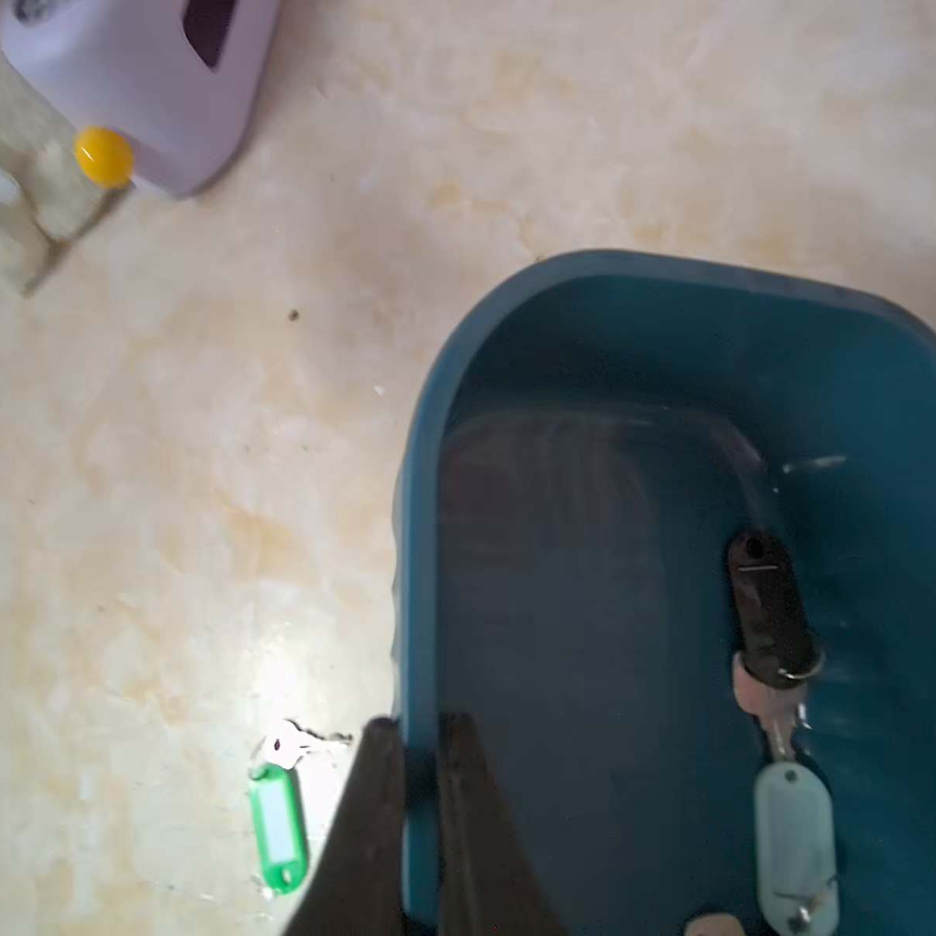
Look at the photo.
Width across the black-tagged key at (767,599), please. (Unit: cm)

Best guess: 2.4 cm.

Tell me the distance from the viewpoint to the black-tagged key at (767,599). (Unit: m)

Close to 0.181 m.

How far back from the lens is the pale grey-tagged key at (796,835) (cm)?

About 17.4 cm from the camera.

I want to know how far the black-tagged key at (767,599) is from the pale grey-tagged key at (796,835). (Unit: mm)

Best guess: 72 mm.

